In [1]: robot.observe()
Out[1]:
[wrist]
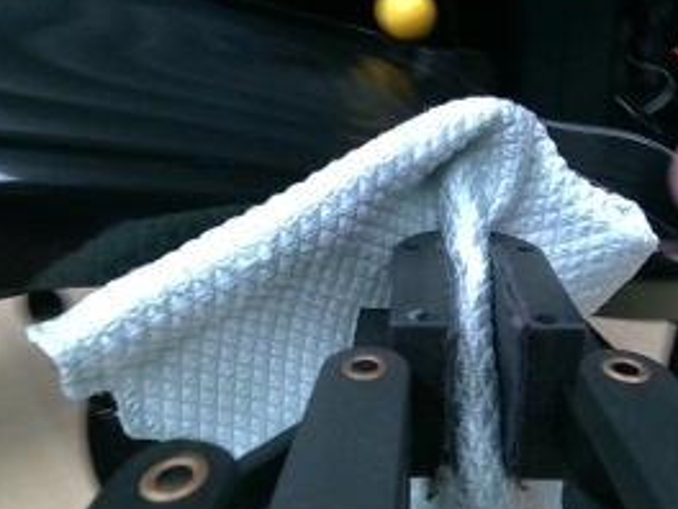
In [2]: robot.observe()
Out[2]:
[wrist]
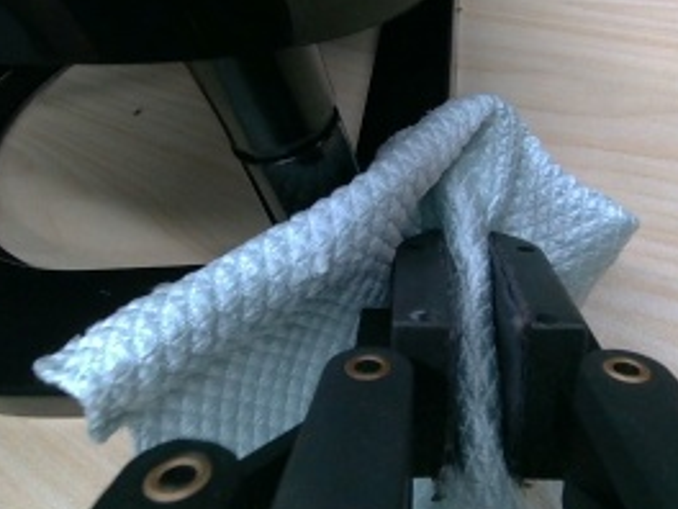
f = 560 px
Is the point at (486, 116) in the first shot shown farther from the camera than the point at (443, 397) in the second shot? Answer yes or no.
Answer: yes
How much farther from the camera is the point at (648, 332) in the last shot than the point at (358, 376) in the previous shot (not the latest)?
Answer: 5.6 centimetres
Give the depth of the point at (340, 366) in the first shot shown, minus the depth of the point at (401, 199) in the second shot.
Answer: -2.2 centimetres
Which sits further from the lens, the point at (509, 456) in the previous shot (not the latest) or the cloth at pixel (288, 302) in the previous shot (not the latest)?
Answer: the cloth at pixel (288, 302) in the previous shot (not the latest)
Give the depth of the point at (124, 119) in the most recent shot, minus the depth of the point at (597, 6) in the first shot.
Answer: -84.6 centimetres
